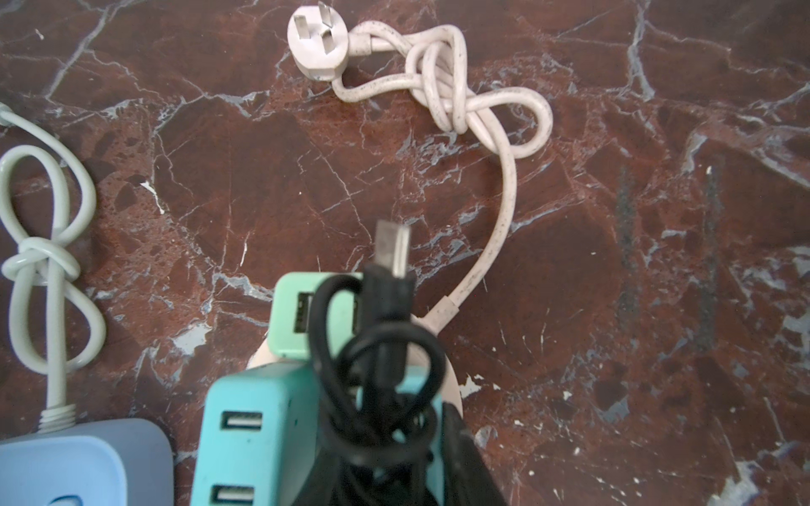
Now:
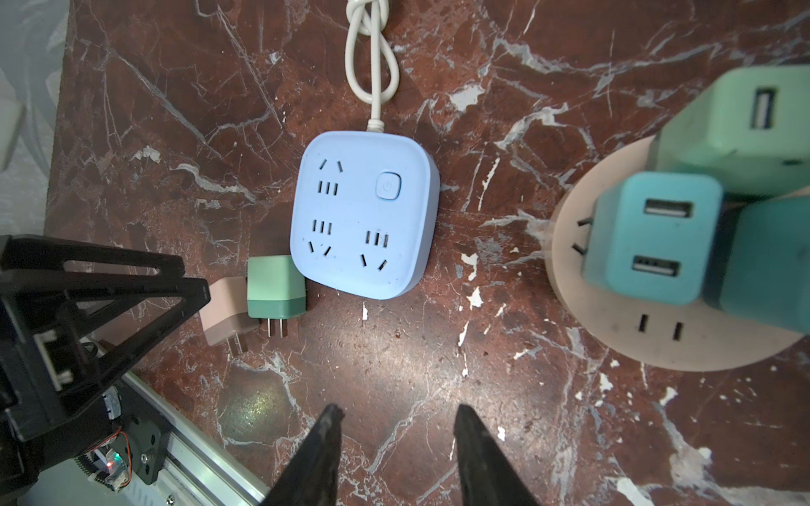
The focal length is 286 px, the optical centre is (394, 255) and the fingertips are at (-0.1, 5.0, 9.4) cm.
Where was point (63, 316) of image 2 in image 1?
out of view
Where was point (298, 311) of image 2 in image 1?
out of view
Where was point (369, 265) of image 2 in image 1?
out of view
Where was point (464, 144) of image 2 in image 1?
[198, 394]
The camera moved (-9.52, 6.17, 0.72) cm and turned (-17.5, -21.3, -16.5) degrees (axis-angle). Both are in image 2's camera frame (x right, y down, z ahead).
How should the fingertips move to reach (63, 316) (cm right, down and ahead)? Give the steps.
Same point in image 1: out of view, so can't triangulate
Depth by eye ≈ 12.5 cm
Right of the camera ≈ -14.5 cm
Down from the camera ≈ 2.5 cm
From the fingertips = (right, down, depth) − fingertips = (-14.5, 2.5, 12.5) − (-0.1, 5.0, 9.4) = (-14.4, -2.5, 3.1) cm
Is that point where the fingertips would close? no
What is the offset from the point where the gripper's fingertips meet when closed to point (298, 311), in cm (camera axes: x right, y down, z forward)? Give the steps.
Same point in image 1: out of view, so can't triangulate
Depth by eye ≈ 22.7 cm
Right of the camera ≈ -7.6 cm
Down from the camera ≈ 4.2 cm
From the fingertips = (right, down, depth) − fingertips = (-7.6, 4.2, 22.7) − (-0.1, 5.0, 9.4) = (-7.5, -0.8, 13.3) cm
Is that point where the fingertips would close? no
